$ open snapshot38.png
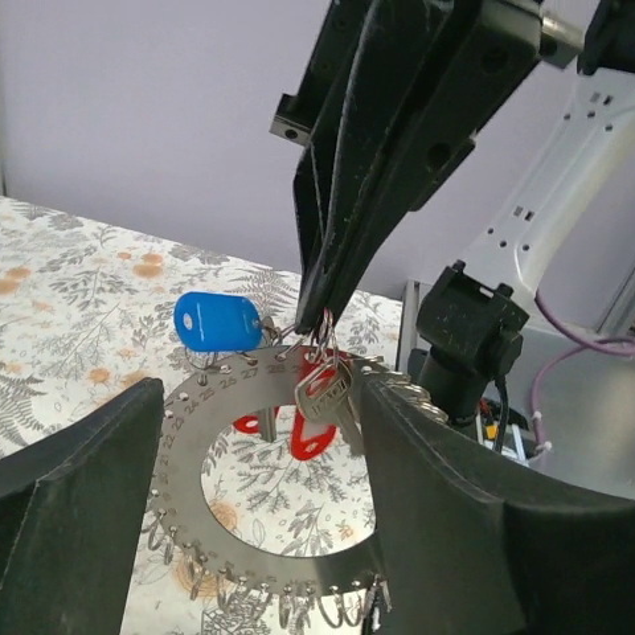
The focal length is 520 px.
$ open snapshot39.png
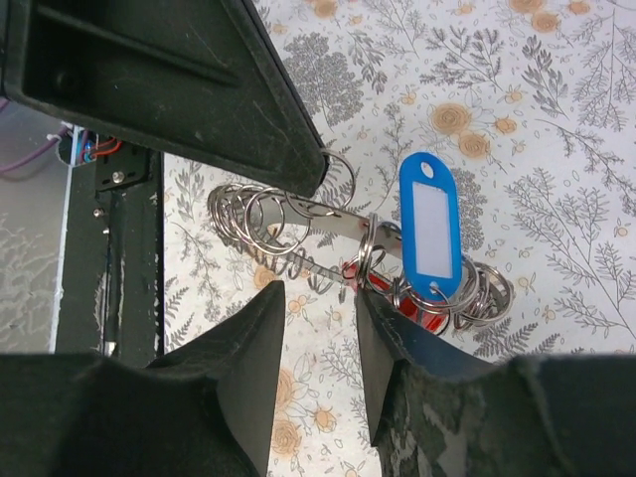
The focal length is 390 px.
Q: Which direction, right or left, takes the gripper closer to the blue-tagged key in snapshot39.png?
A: right
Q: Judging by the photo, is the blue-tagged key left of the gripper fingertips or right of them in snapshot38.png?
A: left
